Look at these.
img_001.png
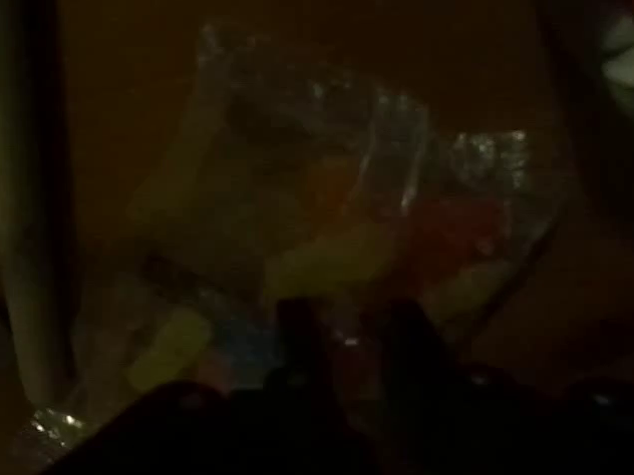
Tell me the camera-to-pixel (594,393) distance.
13 cm
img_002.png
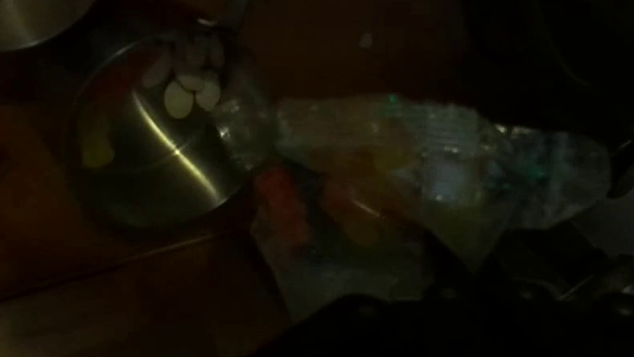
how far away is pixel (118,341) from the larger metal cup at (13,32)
17 cm
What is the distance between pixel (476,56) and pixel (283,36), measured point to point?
15 cm
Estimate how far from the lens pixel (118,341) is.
30 cm
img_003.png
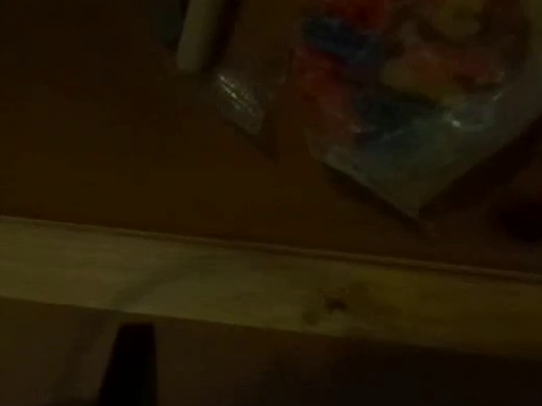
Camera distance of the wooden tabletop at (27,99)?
30 cm
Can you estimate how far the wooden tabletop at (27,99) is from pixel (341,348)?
16 cm
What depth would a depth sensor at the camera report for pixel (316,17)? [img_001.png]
14 cm
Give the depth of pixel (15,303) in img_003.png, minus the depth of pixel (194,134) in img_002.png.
4 cm
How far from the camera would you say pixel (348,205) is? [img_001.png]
17 cm
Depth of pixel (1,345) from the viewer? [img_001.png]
19 cm
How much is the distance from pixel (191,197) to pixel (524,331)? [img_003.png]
14 cm
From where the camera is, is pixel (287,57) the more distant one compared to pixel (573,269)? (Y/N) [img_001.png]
N
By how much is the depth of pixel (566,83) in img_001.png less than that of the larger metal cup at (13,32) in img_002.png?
3 cm
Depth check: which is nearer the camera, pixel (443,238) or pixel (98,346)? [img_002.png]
Pixel (443,238)
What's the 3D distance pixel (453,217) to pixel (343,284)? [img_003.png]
5 cm
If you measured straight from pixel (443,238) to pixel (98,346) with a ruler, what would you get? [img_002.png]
21 cm
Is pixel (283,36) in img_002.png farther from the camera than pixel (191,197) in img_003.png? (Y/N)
N
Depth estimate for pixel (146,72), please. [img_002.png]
24 cm
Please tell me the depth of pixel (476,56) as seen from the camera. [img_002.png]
37 cm
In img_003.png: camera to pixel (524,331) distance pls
31 cm
